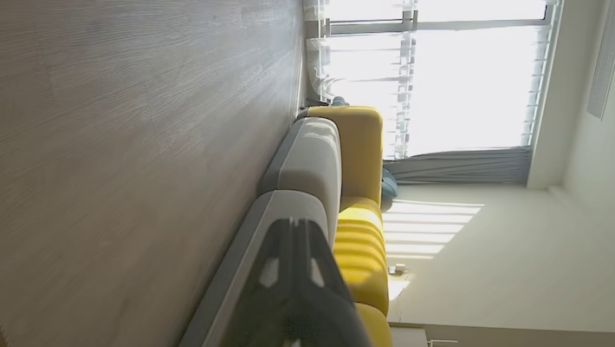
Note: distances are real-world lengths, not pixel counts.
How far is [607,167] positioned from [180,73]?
3440 mm

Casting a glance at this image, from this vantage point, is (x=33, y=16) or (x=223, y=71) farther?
(x=223, y=71)

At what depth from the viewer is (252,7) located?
1886mm

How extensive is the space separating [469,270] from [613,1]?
93.66 inches

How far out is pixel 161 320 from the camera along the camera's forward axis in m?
1.047

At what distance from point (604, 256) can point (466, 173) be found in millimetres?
1297

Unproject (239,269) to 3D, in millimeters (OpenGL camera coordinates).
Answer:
(-216, -301, -1320)

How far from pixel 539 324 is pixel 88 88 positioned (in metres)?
2.509

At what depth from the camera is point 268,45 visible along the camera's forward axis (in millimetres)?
2228

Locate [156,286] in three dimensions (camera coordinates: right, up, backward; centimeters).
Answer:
(-37.0, -27.6, -102.0)

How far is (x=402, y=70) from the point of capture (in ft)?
12.436

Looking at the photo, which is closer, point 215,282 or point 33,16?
point 33,16

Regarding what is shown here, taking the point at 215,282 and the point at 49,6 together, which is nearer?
the point at 49,6

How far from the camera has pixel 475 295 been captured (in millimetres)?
2550

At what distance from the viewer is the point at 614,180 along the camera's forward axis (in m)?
3.180

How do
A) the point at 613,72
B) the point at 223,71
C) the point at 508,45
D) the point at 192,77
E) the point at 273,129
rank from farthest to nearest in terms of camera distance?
the point at 508,45, the point at 613,72, the point at 273,129, the point at 223,71, the point at 192,77

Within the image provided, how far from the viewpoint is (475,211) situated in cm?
351.1

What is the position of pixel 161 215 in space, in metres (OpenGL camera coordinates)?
(-0.365, -0.105, -1.047)

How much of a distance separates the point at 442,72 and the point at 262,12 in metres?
2.221

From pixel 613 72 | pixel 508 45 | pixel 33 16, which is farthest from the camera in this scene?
pixel 508 45

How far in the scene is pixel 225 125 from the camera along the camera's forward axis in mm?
1538

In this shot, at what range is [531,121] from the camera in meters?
3.894

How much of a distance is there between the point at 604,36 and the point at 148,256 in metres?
3.814
